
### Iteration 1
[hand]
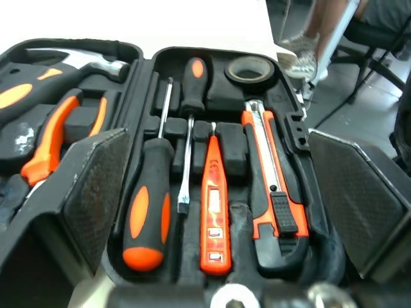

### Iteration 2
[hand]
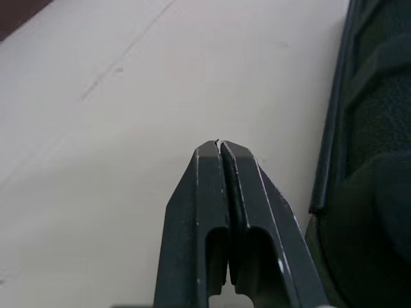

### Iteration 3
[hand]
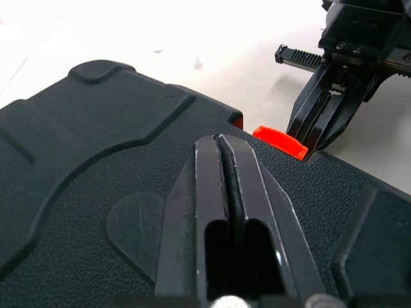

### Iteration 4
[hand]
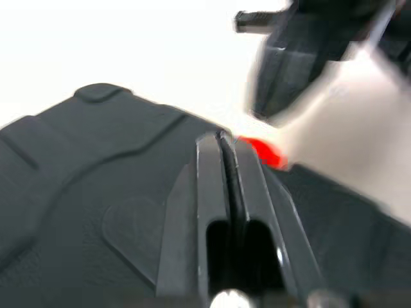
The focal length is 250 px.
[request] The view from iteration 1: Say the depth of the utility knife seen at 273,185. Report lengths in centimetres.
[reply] 17.5 centimetres
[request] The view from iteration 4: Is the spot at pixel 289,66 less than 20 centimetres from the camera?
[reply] yep
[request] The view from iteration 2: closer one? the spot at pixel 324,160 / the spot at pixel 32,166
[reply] the spot at pixel 324,160
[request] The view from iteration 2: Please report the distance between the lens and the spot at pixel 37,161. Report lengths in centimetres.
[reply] 15.9 centimetres
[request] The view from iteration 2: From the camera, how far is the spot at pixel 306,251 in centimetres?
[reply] 5.5 centimetres
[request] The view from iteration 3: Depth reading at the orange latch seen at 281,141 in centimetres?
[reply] 13.8 centimetres
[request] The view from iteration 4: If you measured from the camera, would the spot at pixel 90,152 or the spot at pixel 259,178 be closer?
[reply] the spot at pixel 259,178
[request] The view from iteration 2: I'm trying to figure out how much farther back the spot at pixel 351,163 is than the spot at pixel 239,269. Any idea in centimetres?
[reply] 2.3 centimetres
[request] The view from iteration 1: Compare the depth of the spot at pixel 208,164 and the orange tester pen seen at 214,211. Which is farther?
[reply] the spot at pixel 208,164
